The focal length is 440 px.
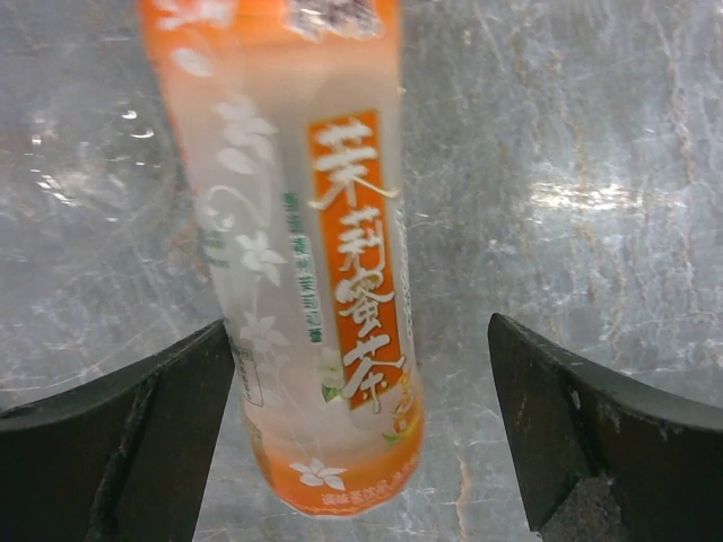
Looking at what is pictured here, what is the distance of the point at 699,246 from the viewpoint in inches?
6.13

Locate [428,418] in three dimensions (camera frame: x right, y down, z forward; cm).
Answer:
(2.8, 6.8, 20.6)

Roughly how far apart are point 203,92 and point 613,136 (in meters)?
0.13

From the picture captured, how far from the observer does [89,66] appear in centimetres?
15.9

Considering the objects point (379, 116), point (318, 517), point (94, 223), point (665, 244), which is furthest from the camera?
point (318, 517)

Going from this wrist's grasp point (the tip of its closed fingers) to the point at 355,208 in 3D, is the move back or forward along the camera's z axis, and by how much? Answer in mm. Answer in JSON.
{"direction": "back", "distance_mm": 45}

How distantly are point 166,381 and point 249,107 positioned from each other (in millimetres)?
62

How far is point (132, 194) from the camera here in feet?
0.59

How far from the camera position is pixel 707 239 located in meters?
0.15

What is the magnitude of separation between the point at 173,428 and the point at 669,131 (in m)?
0.17

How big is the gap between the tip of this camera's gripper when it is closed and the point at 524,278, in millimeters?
67

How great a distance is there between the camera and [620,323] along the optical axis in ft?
0.56

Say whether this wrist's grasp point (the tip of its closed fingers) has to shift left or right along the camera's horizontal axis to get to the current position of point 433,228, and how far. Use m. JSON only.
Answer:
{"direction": "right", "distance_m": 0.026}

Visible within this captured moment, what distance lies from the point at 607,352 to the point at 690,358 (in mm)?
32

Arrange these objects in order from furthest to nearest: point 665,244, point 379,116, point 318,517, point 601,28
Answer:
point 318,517 > point 665,244 > point 601,28 > point 379,116

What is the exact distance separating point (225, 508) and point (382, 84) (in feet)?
0.83

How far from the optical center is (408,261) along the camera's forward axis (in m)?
0.17

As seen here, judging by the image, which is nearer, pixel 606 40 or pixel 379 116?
pixel 379 116

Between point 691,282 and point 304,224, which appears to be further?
point 691,282

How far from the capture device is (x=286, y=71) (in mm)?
91

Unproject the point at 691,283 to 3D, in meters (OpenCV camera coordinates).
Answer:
(0.120, 0.004, 0.162)

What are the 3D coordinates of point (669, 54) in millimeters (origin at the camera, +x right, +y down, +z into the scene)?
(92, -66, 133)

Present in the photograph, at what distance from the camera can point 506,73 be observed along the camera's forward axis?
142 millimetres

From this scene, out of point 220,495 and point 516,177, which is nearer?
point 516,177

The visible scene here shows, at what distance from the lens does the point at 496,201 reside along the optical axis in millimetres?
159

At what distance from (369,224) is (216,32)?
5.2 cm

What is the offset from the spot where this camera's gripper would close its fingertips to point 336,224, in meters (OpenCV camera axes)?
(-0.006, -0.030, -0.045)
